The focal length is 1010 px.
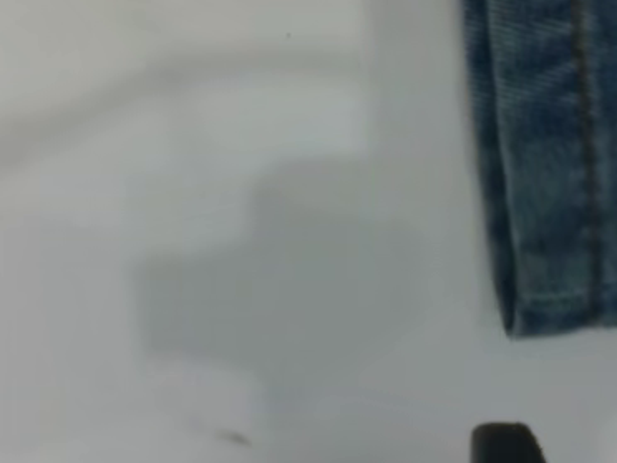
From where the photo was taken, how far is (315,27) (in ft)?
0.519

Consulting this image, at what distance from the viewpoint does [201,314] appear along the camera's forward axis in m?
0.165

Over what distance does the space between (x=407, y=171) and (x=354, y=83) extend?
0.016m

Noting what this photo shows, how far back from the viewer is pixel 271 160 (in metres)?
0.161

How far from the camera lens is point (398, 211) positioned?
0.163 metres

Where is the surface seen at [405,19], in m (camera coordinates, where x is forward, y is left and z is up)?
(0.159, -0.015, 0.033)

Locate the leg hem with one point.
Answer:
[559, 105]

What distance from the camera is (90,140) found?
6.33 inches

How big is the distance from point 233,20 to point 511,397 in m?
0.075

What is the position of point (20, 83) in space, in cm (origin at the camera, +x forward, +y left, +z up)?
(16.1, 4.4, 2.3)

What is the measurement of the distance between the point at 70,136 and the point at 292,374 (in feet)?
0.169

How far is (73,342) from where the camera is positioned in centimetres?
16.6

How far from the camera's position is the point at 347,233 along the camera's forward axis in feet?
0.536

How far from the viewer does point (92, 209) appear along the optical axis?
16.2 centimetres

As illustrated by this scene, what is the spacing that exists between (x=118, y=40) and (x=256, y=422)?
6.5cm
